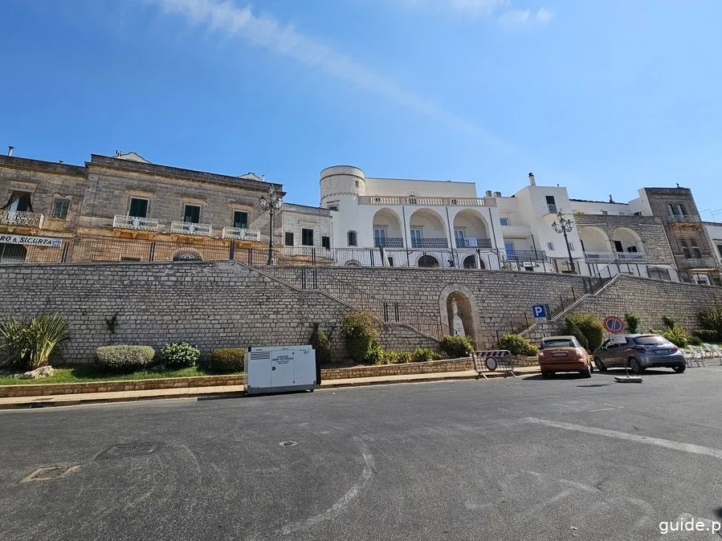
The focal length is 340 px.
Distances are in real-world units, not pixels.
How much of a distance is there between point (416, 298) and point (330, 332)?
552 centimetres

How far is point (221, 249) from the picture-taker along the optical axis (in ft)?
71.0

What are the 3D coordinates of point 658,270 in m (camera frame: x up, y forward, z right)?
(0.01, 31.40, 24.00)

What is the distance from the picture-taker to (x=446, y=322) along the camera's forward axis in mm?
18495

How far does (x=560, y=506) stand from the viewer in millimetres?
3099

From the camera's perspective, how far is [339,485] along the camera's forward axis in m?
3.50

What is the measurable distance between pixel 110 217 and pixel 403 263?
20463mm

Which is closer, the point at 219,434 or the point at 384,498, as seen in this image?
the point at 384,498

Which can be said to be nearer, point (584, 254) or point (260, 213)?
point (260, 213)

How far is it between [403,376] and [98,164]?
22415 mm

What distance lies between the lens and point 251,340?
1410 centimetres

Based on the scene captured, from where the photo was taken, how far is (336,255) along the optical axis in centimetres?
2175

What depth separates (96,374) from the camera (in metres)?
11.1

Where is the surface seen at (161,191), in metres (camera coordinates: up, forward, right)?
(5.30, 21.53, -13.54)

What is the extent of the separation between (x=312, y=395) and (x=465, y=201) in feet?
81.7

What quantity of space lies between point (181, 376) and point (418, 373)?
349 inches

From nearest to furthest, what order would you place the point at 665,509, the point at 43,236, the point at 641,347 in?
1. the point at 665,509
2. the point at 641,347
3. the point at 43,236

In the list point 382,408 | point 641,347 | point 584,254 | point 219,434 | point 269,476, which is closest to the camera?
point 269,476

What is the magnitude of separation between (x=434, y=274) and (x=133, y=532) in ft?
58.2

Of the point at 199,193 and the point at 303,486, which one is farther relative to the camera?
the point at 199,193

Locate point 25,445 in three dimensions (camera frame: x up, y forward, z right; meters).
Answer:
(-2.75, 4.75, -5.27)

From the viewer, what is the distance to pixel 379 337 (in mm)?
15285

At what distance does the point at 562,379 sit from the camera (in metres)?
12.0
